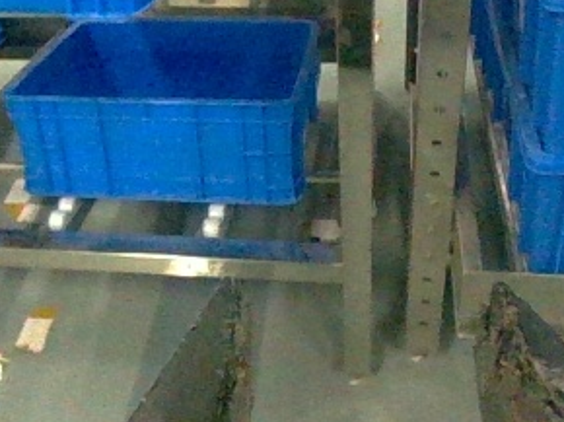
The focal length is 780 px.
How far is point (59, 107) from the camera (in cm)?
107.8
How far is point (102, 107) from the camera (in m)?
1.067
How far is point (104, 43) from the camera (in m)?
1.368
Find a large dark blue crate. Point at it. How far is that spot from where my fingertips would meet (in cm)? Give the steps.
Where the fingertips would meet: at (339, 279), depth ≈ 10.1 cm
Large dark blue crate: at (144, 109), depth ≈ 105.8 cm
Forward = object depth − fingertip depth = 105.8 − 10.1 = 95.7 cm
Right of the fingertips ≈ -17.8 cm
Down from the fingertips ≈ -1.3 cm
Straight-line distance = √(forward² + right² + down²) = √(95.7² + (-17.8)² + (-1.3)²) = 97.3 cm
